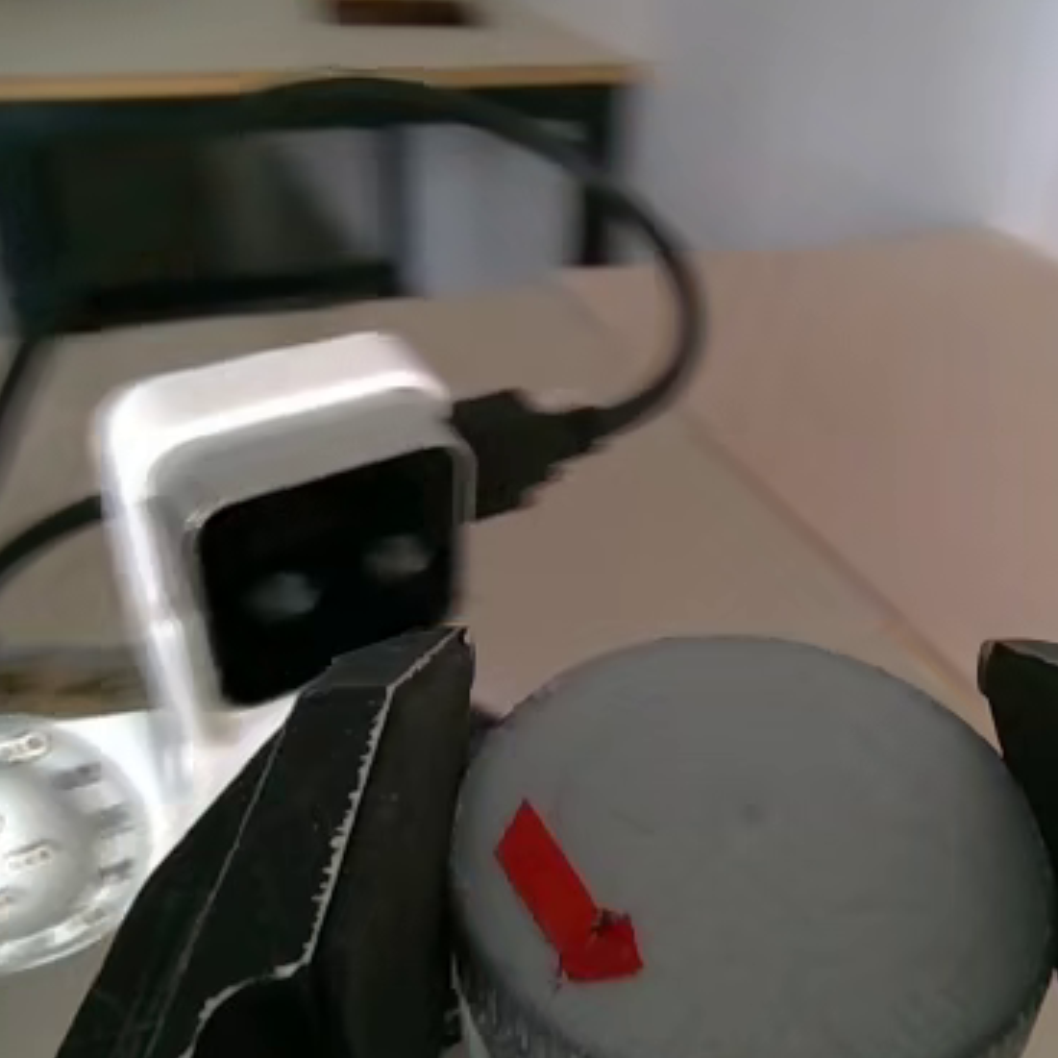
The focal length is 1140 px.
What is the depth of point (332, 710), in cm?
8.0
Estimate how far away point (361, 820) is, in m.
0.068
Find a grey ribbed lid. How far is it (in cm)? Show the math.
Position in the image: (811, 840)
Edges: (456, 906), (1050, 906)
Size in pixels = 1050 - 456 = 594 px
Actual size ≈ 4.2 cm
Distance = focal length · actual size / size in pixels = 1140 · 4.2 / 594 = 8.1 cm
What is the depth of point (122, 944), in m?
0.063
